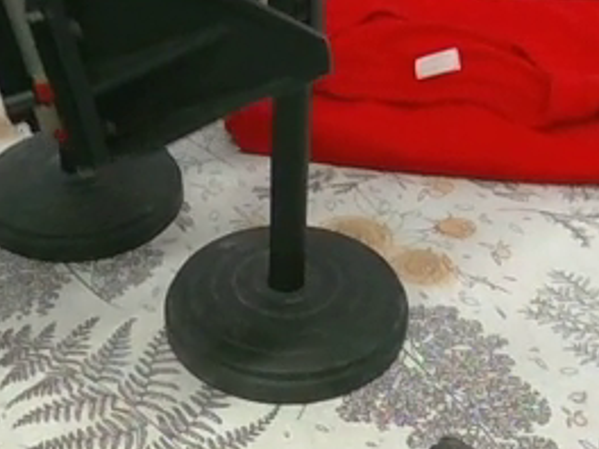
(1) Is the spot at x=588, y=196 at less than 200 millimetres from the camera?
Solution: no
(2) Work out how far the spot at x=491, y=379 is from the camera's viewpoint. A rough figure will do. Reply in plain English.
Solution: 432 millimetres, roughly.
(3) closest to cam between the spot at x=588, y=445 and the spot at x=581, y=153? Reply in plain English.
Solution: That's the spot at x=588, y=445.
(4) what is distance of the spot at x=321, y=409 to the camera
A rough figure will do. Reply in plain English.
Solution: The spot at x=321, y=409 sits about 415 millimetres away.
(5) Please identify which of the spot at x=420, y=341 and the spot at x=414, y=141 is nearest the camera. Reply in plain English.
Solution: Should be the spot at x=420, y=341.
